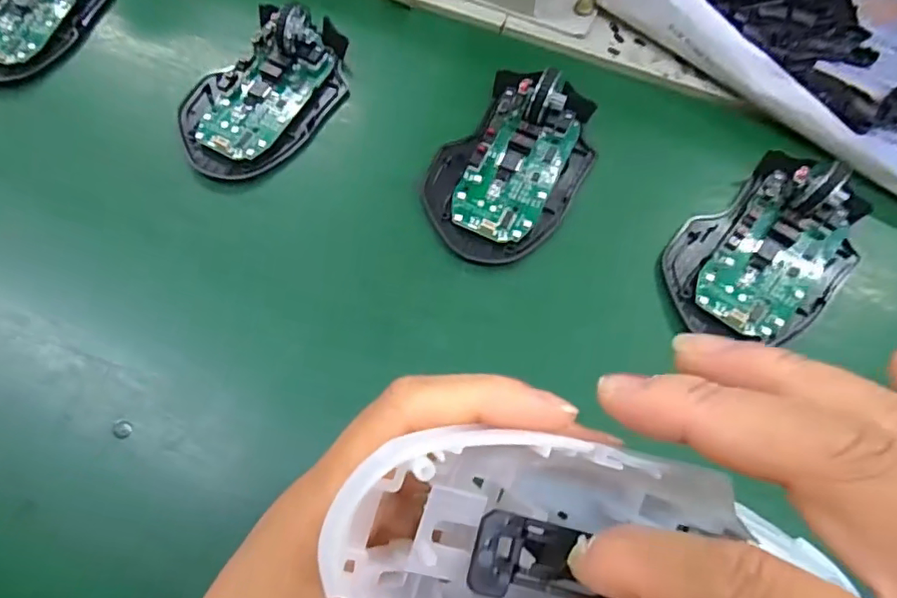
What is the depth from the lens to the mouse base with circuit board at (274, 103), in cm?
29.9
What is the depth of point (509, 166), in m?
0.266
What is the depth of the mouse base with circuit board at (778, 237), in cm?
26.1
